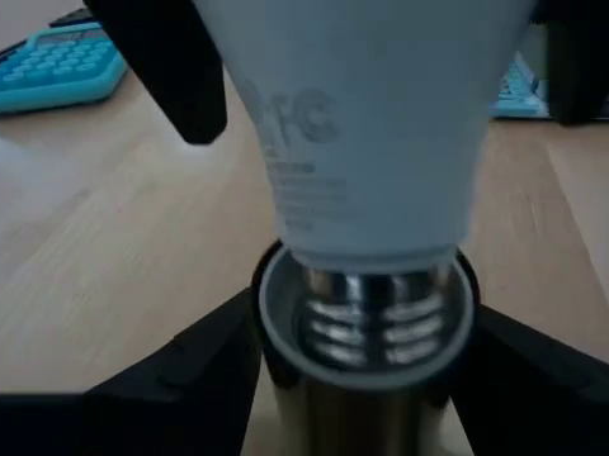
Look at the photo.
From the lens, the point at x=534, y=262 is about 17.5 centimeters away.
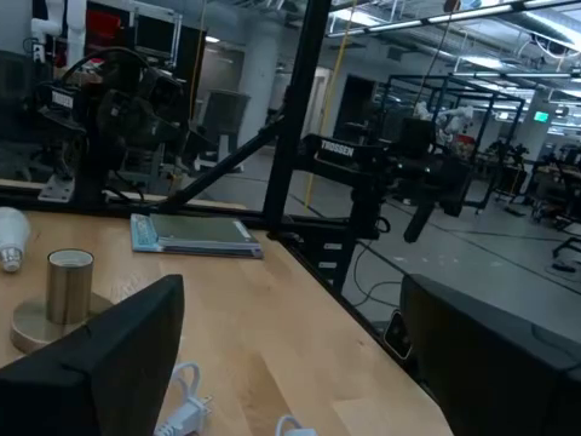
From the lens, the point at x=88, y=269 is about 35.6 centimeters away.
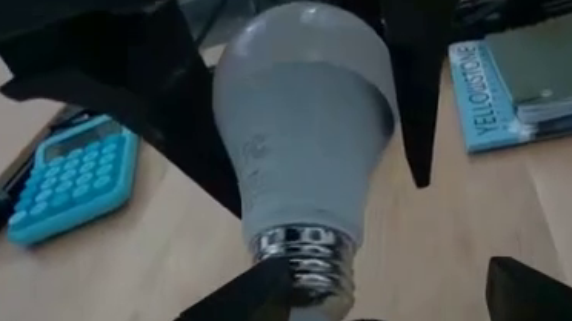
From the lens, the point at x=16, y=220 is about 44.5 centimeters away.
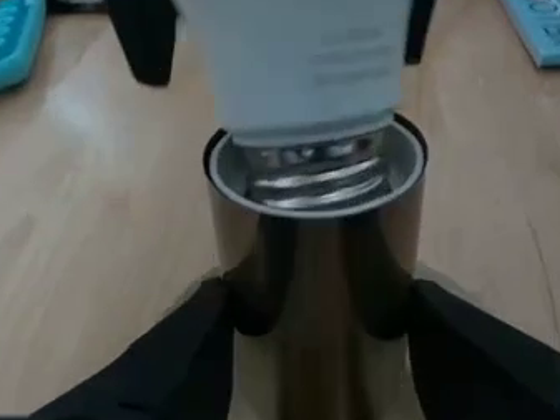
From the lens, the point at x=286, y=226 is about 8.3 centimeters away.
